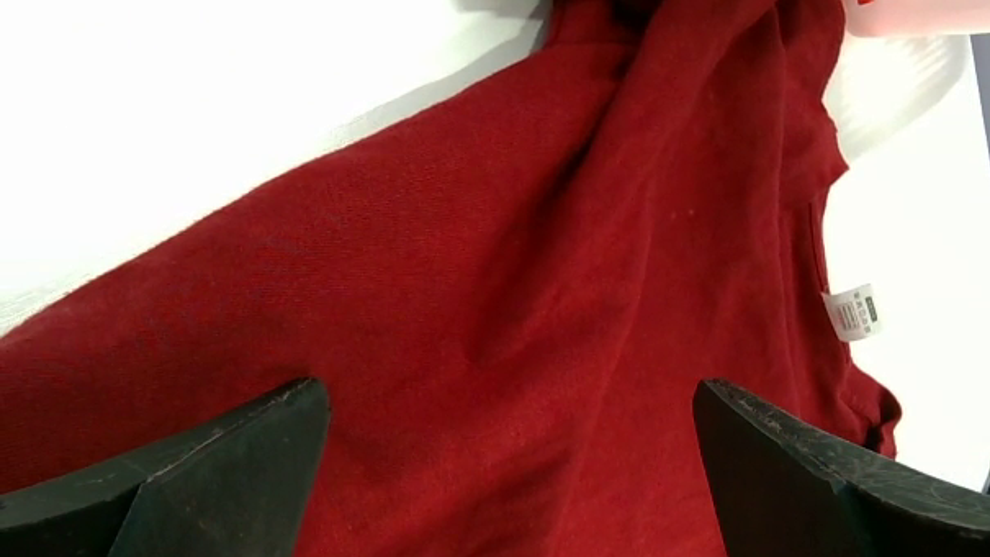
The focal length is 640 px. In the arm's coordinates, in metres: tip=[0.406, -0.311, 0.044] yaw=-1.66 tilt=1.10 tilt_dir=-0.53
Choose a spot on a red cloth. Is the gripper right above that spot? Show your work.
Red cloth: at (511, 279)
Where the gripper would land: (464, 387)
Error right in the picture ≈ 0.015 m
Error up in the picture ≈ 0.028 m
Picture right, in the arm's axes = (cos(yaw), sin(yaw)) = (cos(-1.66), sin(-1.66)) = (-0.089, -0.996)
Picture up, in the arm's axes = (-sin(yaw), cos(yaw)) = (0.996, -0.089)
Move = error right * picture right + error up * picture up = 0.015 * (-0.089, -0.996) + 0.028 * (0.996, -0.089) = (0.027, -0.017) m
New position = tip + move = (0.406, -0.311) + (0.027, -0.017) = (0.433, -0.328) m
Distance to move = sqrt(0.027^2 + (-0.017)^2) = 0.032 m
Lined up (within 0.02 m)? 0.032 >= 0.02, so no
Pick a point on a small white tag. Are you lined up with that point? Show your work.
Small white tag: at (853, 310)
Where the gripper would land: (464, 387)
Error right in the picture ≈ 0.211 m
Error up in the picture ≈ 0.027 m
Picture right, in the arm's axes = (cos(yaw), sin(yaw)) = (cos(-1.66), sin(-1.66)) = (-0.089, -0.996)
Picture up, in the arm's axes = (-sin(yaw), cos(yaw)) = (0.996, -0.089)
Move = error right * picture right + error up * picture up = 0.211 * (-0.089, -0.996) + 0.027 * (0.996, -0.089) = (0.008, -0.213) m
New position = tip + move = (0.406, -0.311) + (0.008, -0.213) = (0.414, -0.524) m
Distance to move = sqrt(0.008^2 + (-0.213)^2) = 0.213 m
Lined up (within 0.02 m)? 0.213 >= 0.02, so no
